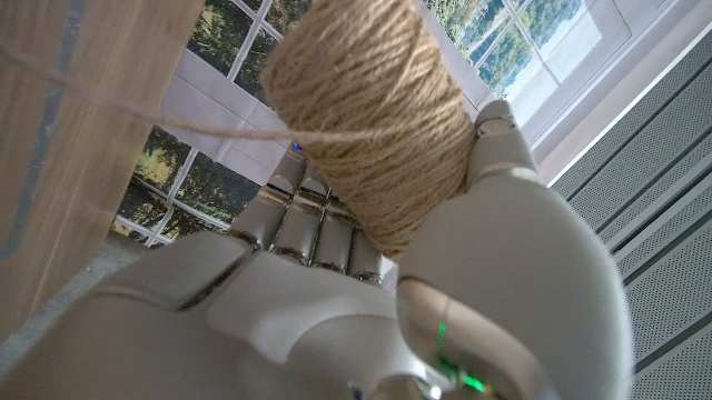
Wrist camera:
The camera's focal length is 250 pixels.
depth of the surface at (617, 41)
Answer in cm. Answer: approx. 58.1 cm
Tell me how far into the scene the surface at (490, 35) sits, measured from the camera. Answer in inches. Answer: approx. 20.9 in
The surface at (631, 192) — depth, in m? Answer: approx. 1.104 m
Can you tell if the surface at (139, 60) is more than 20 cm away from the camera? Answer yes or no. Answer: yes
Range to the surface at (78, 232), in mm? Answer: approx. 431 mm
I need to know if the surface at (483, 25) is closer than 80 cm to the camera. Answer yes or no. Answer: yes
